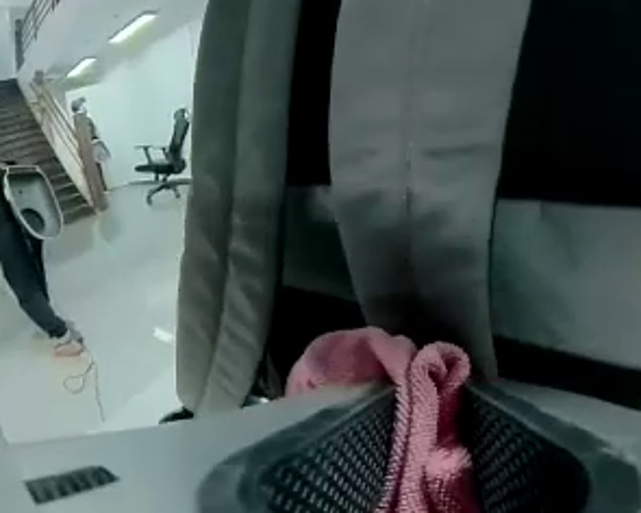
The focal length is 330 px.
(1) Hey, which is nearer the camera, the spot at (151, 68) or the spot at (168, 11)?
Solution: The spot at (168, 11) is in front.
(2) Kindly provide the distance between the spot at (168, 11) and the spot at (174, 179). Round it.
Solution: Approximately 2.3 meters.
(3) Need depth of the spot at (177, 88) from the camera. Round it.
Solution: I'd estimate 4.4 meters.
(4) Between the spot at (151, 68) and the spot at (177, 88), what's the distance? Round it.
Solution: About 0.7 meters.
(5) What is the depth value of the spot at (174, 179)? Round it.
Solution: Maybe 4.7 meters.
